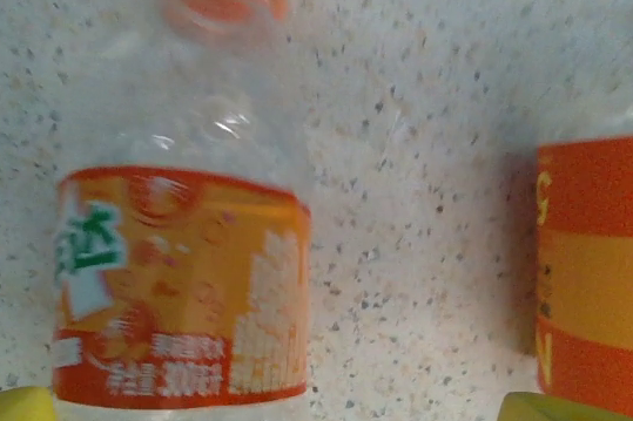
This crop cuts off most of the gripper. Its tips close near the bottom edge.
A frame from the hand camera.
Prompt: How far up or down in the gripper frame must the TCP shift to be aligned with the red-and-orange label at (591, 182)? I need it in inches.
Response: 1.4 inches up

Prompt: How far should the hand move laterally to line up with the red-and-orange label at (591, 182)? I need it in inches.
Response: 3.0 inches to the right

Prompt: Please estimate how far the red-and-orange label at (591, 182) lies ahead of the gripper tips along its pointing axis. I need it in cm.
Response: 4.0 centimeters

